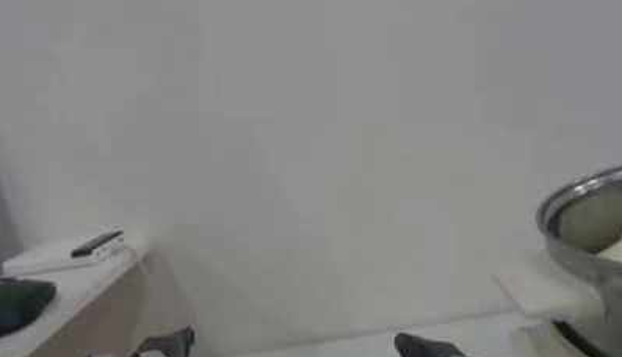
depth reading for pixel (298, 332) ... 29.1 inches
pixel (83, 328) camera depth ... 30.6 inches
line length pixel (378, 116) to pixel (104, 324) ... 20.5 inches
distance camera to pixel (104, 324) ... 30.4 inches
measured depth of pixel (71, 35) ... 27.9 inches
